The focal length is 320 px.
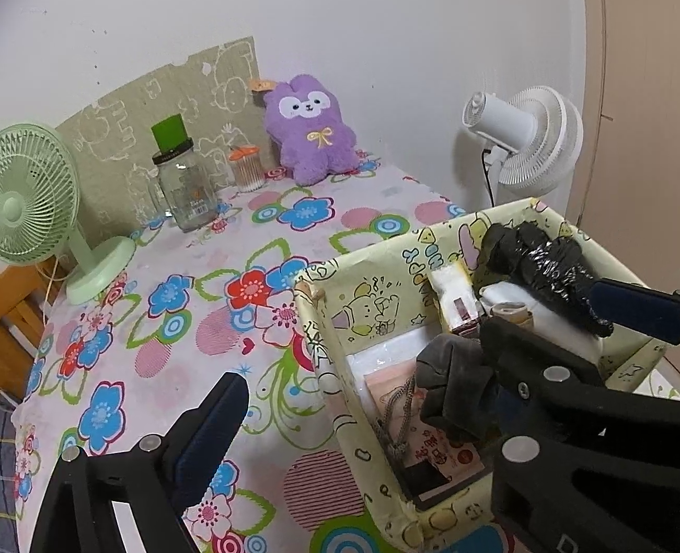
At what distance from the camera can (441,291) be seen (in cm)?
18.8

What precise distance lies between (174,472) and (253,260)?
342 millimetres

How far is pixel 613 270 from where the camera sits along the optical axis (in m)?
0.151

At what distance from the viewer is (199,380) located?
26.8cm

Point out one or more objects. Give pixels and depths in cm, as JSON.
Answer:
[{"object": "counter", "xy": [169, 319], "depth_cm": 34.1}]

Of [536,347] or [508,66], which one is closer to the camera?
[536,347]

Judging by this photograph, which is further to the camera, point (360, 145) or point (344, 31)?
point (360, 145)

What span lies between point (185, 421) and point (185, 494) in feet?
0.074

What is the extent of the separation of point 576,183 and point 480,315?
120.6cm

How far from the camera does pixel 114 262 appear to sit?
45.4 cm

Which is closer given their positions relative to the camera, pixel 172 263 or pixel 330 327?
pixel 330 327

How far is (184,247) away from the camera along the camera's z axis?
0.460 meters

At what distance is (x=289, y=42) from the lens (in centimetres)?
49.1

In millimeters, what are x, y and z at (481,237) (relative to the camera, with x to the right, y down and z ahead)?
(101, -28, 213)

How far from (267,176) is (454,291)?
20.06 inches

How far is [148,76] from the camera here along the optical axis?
42.5 cm

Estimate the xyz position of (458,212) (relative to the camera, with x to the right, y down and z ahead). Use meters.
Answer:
(0.151, -0.083, 0.390)

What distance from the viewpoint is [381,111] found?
2.116 feet
